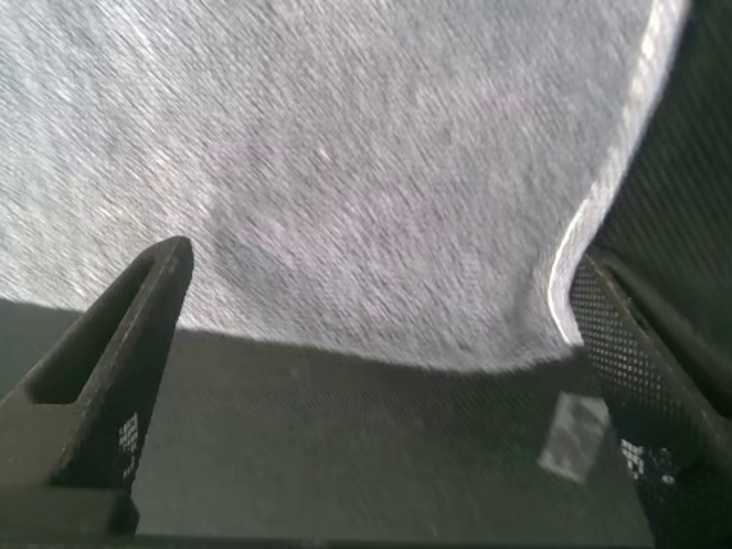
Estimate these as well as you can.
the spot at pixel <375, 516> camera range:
0.182 m
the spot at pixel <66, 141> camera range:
0.129 m
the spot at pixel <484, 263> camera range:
0.123 m
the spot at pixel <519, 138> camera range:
0.109 m
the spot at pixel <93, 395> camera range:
0.075 m
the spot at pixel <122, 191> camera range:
0.132 m
